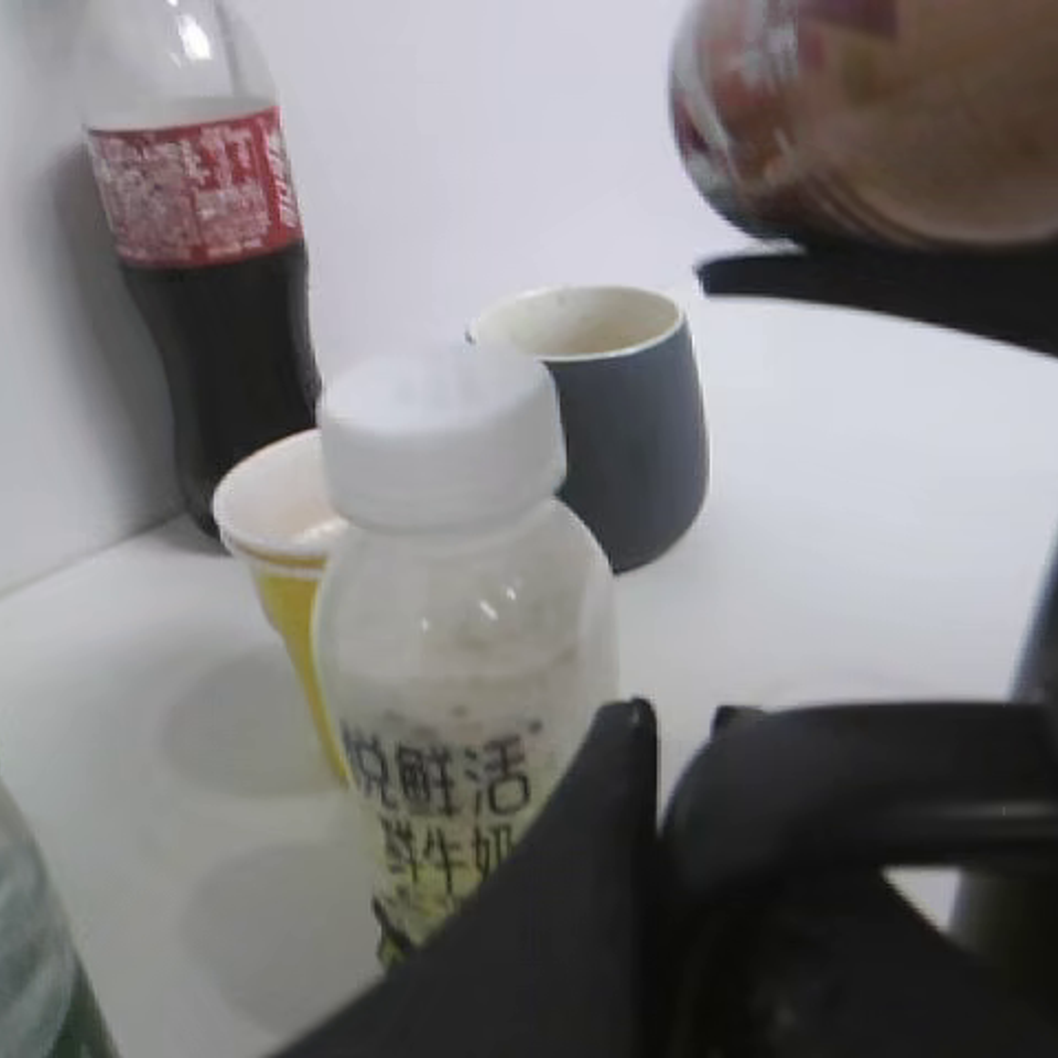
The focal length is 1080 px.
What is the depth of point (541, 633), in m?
0.185
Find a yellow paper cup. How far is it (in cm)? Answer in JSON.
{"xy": [276, 519], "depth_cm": 28.0}
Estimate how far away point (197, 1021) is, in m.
0.237
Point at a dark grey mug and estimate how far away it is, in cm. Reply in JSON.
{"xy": [653, 474], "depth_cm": 38.1}
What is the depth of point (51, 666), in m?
0.357
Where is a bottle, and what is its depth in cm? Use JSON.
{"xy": [188, 159], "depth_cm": 35.2}
